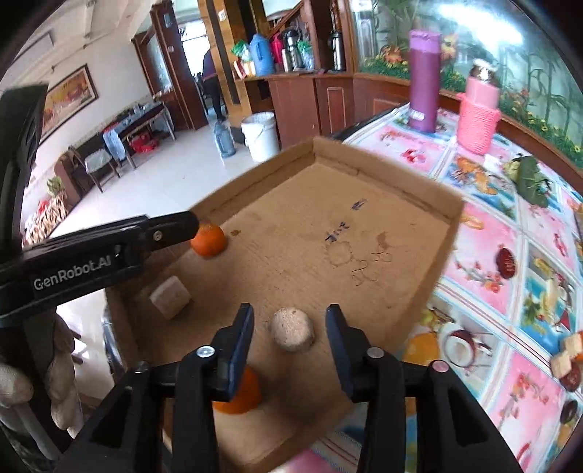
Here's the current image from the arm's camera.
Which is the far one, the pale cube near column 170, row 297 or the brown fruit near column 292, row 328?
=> the pale cube
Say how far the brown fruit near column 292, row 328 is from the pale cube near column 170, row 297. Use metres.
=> 0.100 meters
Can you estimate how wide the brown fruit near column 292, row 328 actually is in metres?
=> 0.027 meters
